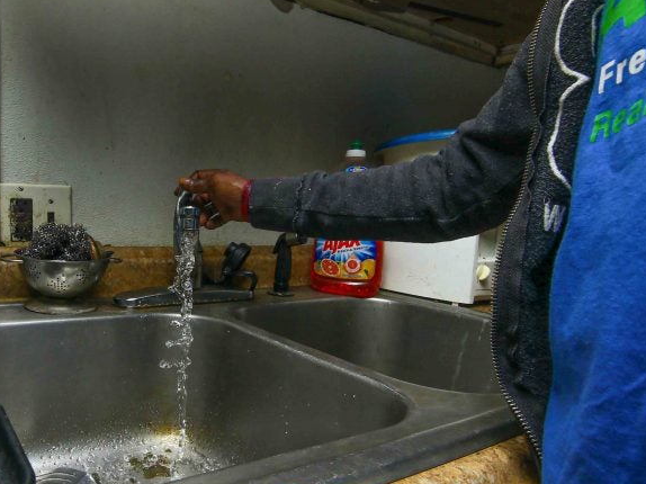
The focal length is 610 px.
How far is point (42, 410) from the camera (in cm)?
75.8
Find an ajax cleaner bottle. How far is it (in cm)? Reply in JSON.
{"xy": [348, 253], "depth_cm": 106.1}
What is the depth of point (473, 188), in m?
0.647
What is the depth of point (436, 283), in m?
1.079
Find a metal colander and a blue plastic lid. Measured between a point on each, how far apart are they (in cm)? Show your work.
Metal colander: pixel (62, 275), depth ≈ 78.4 cm
Blue plastic lid: pixel (418, 139), depth ≈ 103.8 cm
Offset in the image plane ≈ 53.7 cm
Depth offset = 103.8 - 78.4 = 25.4 cm
Straight-line distance = √(offset in the image plane² + depth offset²) = √(53.7² + 25.4²) = 59.4 cm
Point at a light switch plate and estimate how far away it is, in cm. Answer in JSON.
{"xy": [30, 211], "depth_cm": 86.0}
